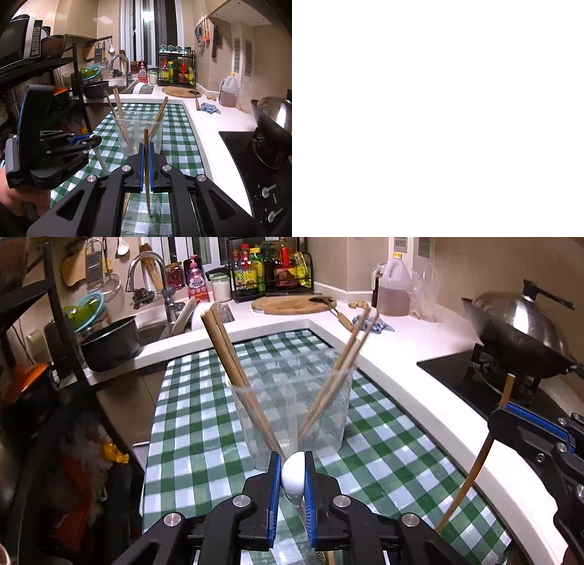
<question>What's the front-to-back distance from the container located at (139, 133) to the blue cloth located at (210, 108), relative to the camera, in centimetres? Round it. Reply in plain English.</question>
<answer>by 22 centimeters</answer>
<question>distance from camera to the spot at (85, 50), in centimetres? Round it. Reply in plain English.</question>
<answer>I'd estimate 113 centimeters.</answer>
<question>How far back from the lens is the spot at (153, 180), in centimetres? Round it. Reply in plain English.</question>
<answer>The spot at (153, 180) sits about 7 centimeters away.</answer>
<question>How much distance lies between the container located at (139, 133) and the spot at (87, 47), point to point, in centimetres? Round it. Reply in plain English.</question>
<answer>Best guess: 147 centimeters.</answer>
